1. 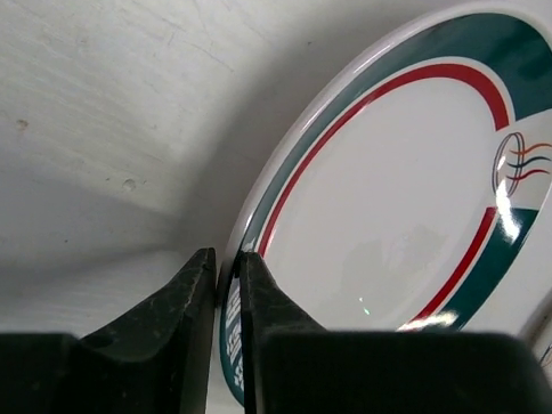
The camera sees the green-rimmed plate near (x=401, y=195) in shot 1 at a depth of 20.5 cm.
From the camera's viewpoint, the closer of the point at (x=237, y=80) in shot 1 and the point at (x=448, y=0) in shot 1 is the point at (x=237, y=80) in shot 1.
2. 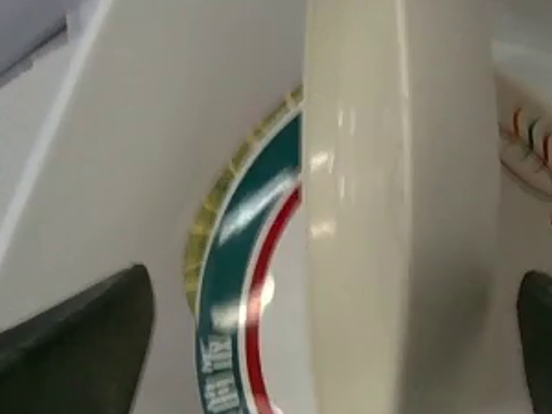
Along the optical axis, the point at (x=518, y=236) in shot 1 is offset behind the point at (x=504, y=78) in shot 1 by 7.3 cm.
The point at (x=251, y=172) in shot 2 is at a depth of 33.8 cm.
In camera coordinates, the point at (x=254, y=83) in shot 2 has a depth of 35.8 cm.
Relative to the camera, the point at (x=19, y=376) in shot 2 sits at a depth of 9.6 cm.
